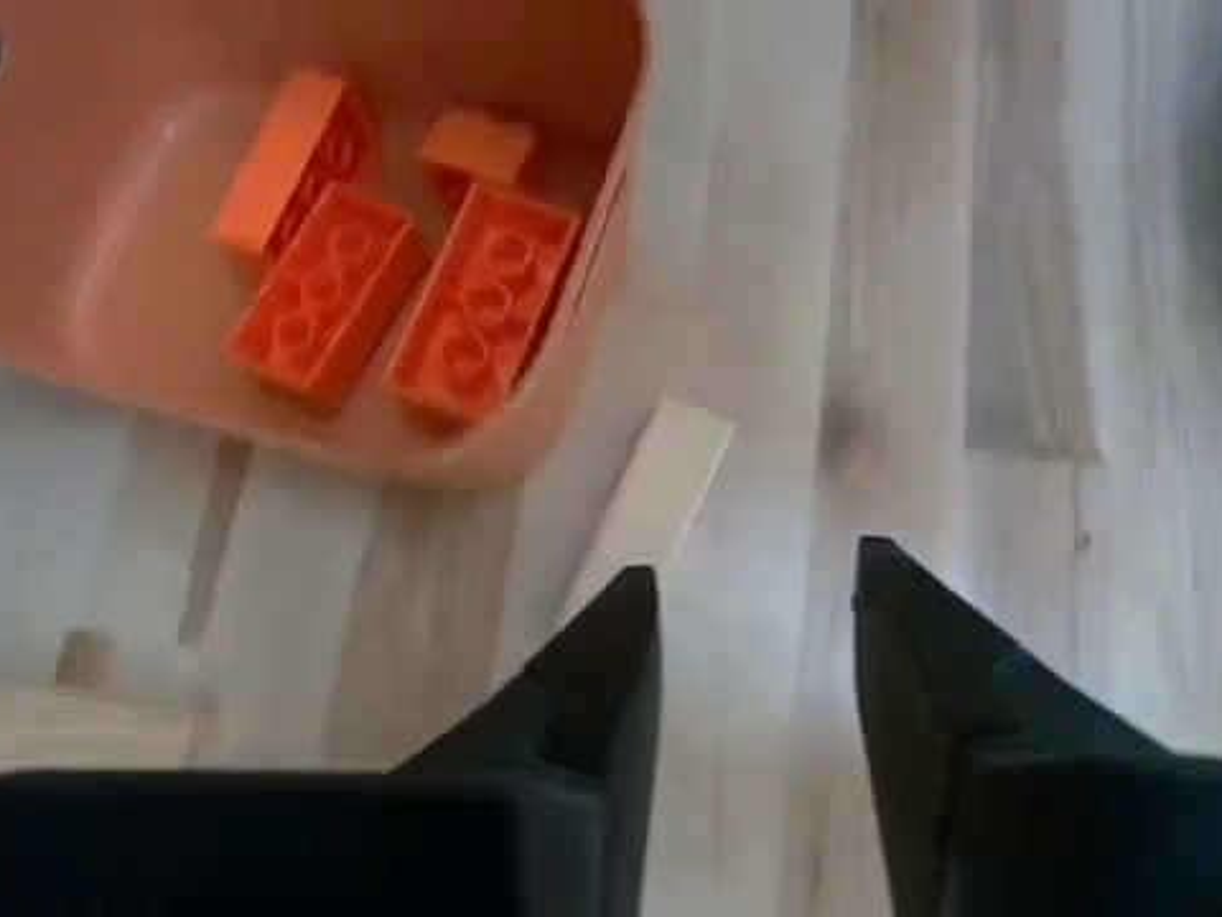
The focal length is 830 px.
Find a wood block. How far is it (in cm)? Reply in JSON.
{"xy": [653, 497], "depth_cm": 25.0}
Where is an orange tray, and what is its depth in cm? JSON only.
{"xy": [551, 154], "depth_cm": 26.6}
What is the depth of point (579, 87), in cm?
24.6
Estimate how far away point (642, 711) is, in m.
0.07
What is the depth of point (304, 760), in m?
0.24
